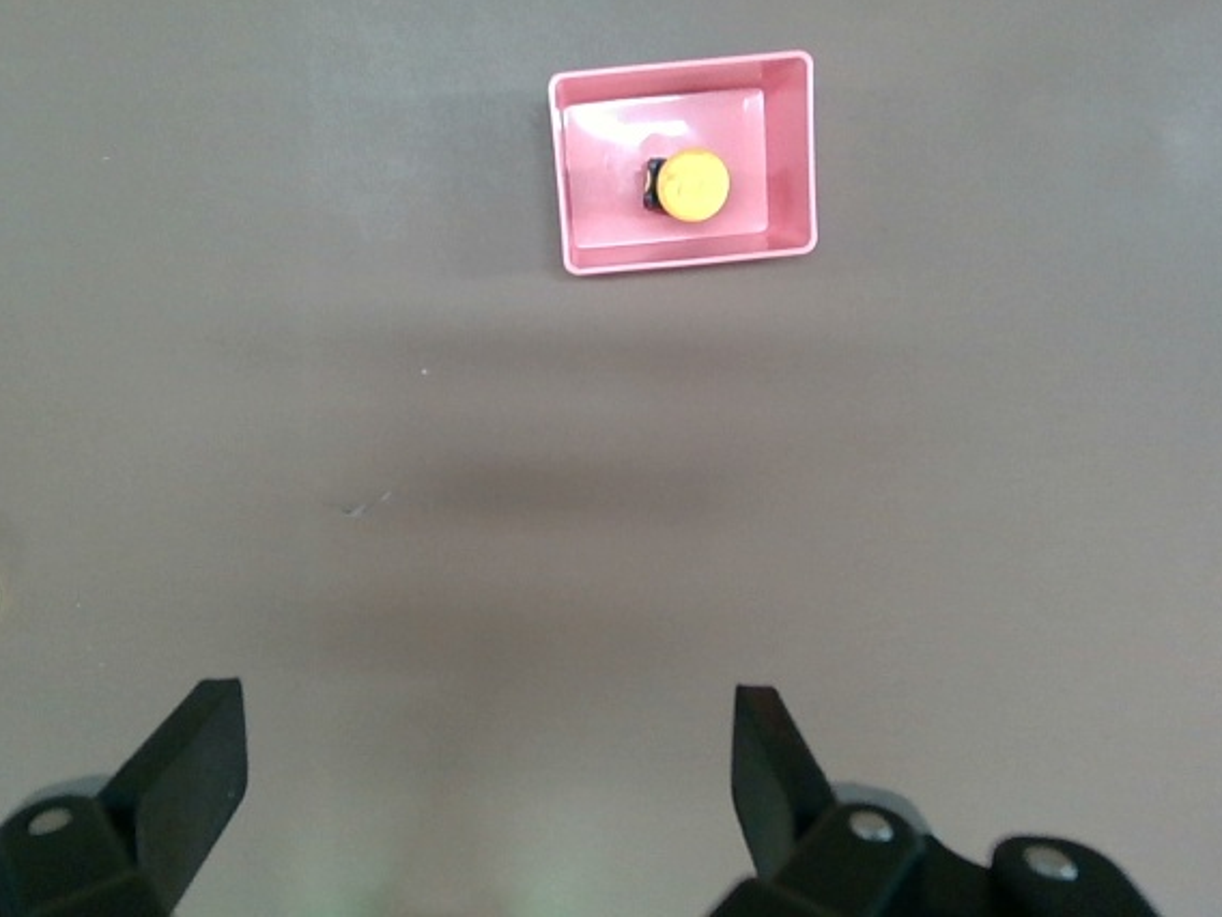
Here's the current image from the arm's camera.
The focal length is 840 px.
In reality, the yellow button is 38 mm wide.
The z-distance from the camera to the yellow button is 446 mm.
